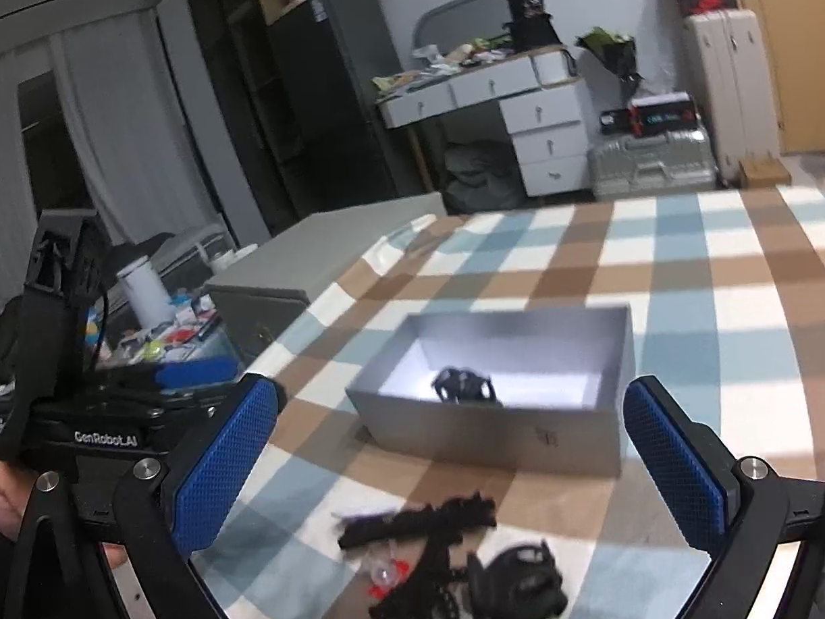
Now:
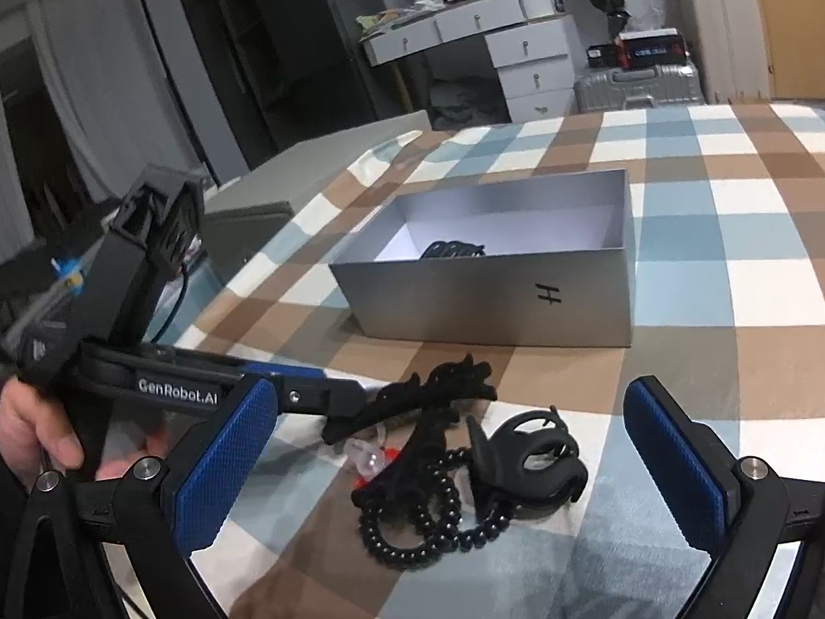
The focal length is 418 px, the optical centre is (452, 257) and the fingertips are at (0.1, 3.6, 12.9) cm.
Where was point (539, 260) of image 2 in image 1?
[538, 414]
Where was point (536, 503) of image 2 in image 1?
out of view
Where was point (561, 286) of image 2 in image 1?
[558, 433]
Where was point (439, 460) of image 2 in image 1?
[443, 578]
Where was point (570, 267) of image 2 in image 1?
[566, 420]
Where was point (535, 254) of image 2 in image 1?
[536, 409]
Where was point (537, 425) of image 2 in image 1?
[529, 556]
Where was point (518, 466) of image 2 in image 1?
[509, 593]
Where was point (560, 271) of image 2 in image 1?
[557, 422]
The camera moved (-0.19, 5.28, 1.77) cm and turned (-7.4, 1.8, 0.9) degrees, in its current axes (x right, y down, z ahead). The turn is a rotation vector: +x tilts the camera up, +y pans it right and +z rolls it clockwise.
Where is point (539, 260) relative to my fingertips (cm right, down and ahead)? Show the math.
Same point in image 1: (538, 414)
Lens distortion: too large to triangulate
Depth ≈ 19.9 cm
Right of the camera = (x - centre x) * depth / focal length = (539 - 452) * 19.9 / 418 = 4.1 cm
Down from the camera = (y - centre y) * depth / focal length = (260 - 257) * 19.9 / 418 = 0.1 cm
From the fingertips = (right, down, depth) - fingertips = (4.1, 0.1, 19.9) - (0.1, 3.6, 12.9) = (4.0, -3.5, 7.0) cm
Would the fingertips close on that exact spot? no
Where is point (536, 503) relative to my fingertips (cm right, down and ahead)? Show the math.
Same point in image 1: out of view, so can't triangulate
Depth ≈ 13.7 cm
Right of the camera ≈ 3.2 cm
Down from the camera ≈ 9.4 cm
From the fingertips = (right, down, depth) - fingertips = (3.2, 9.4, 13.7) - (0.1, 3.6, 12.9) = (3.1, 5.8, 0.8) cm
Would the fingertips close on that exact spot? no
